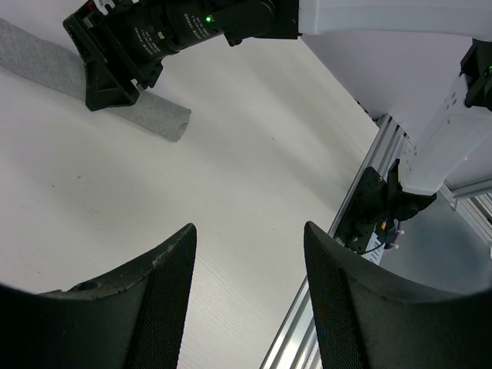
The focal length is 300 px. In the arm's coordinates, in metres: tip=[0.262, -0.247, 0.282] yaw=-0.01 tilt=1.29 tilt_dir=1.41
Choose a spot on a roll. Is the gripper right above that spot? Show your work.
Roll: pixel (157, 117)
Where the gripper would land: (145, 272)
Offset right in the picture ≈ -0.011 m, after correcting for the viewing angle (in raw pixels, the point is right of the landing spot)
Offset up in the picture ≈ 0.218 m
Picture right, in the arm's axes = (cos(yaw), sin(yaw)) = (cos(-0.01), sin(-0.01)) = (1.000, -0.010)
Picture up, in the arm's axes = (-sin(yaw), cos(yaw)) = (0.010, 1.000)
Move = offset right * picture right + offset up * picture up = -0.011 * (1.000, -0.010) + 0.218 * (0.010, 1.000) = (-0.009, 0.218) m
Target = tip + move = (0.262, -0.247) + (-0.009, 0.218) = (0.253, -0.029) m
Length of the move = sqrt((-0.009)^2 + 0.218^2) = 0.218 m
Lined up (within 0.02 m)? 0.218 >= 0.02, so no
